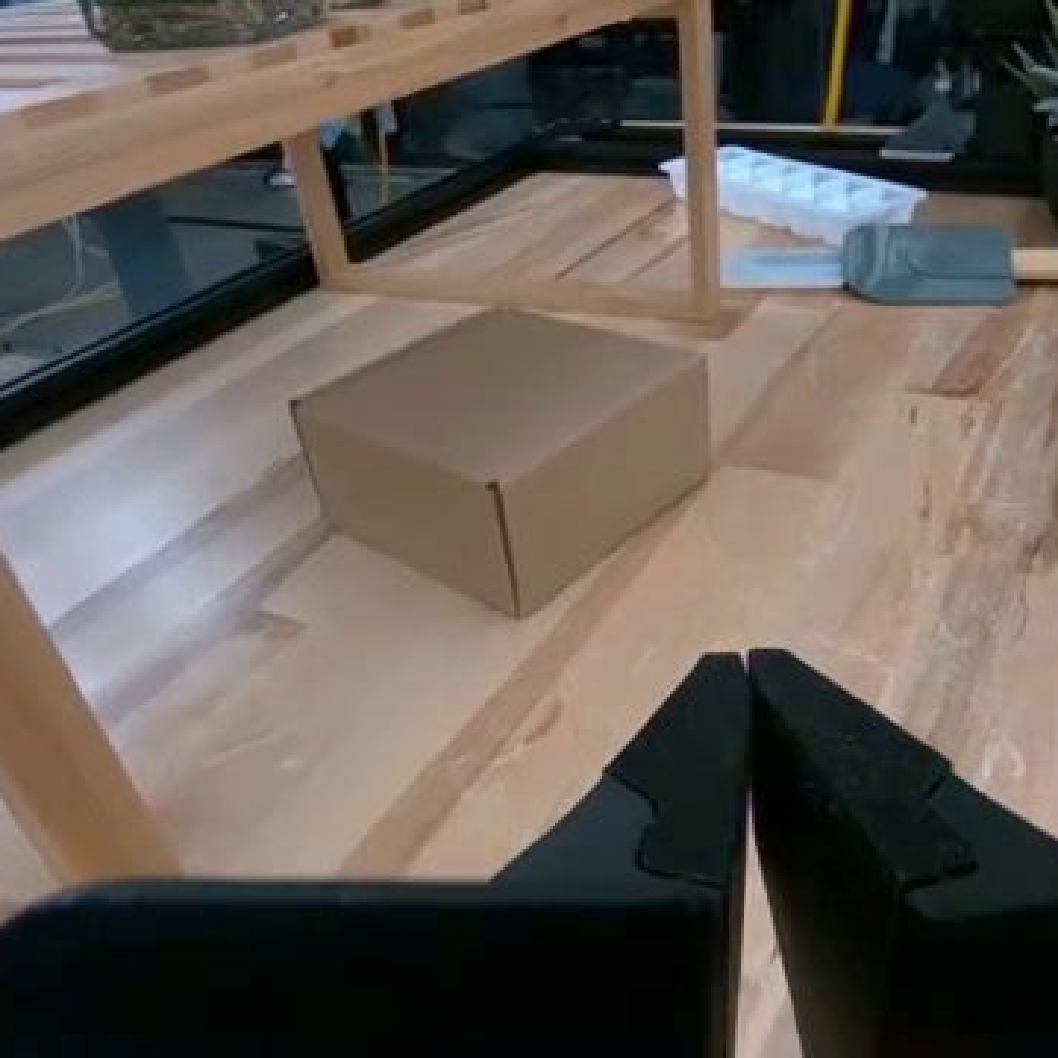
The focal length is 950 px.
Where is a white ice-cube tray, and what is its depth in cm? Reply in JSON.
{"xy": [797, 195], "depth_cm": 62.7}
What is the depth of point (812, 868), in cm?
7.4
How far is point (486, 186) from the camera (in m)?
0.772
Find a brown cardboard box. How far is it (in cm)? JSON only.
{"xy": [504, 445], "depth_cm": 30.8}
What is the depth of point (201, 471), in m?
0.423
